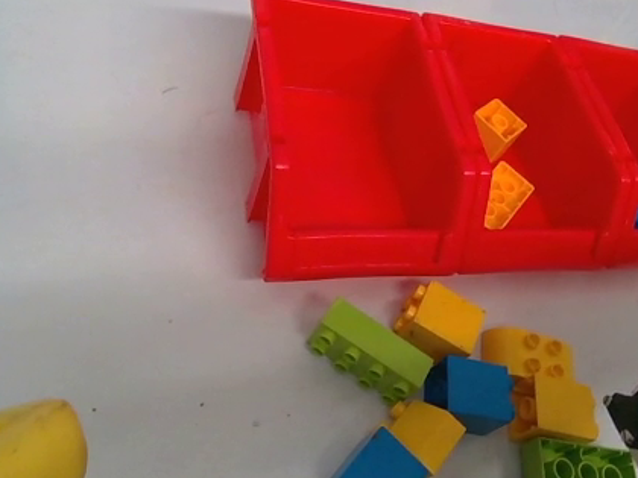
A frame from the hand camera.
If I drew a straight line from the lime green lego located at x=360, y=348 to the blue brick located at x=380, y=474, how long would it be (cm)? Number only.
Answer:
6.2
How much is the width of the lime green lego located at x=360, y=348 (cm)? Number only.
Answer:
3.2
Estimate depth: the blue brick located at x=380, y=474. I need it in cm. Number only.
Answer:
28.1
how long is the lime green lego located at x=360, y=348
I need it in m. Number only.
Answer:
0.061
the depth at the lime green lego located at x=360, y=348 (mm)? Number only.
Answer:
314
